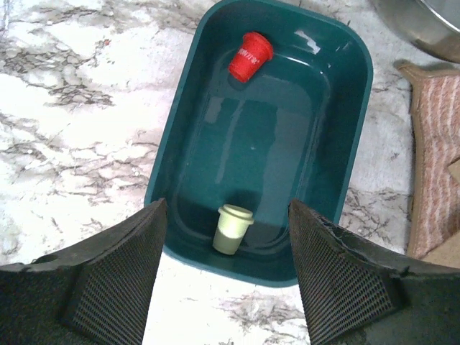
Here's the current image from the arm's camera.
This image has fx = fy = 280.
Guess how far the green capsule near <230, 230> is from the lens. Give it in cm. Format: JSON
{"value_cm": 26.7}
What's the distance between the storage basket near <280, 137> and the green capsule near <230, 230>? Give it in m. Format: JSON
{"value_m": 0.114}
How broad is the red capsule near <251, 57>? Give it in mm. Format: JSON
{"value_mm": 29}
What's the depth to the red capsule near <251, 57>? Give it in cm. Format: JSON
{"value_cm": 28.1}
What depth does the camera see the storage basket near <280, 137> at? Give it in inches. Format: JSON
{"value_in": 12.1}
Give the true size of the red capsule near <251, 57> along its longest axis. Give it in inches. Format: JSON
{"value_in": 1.9}
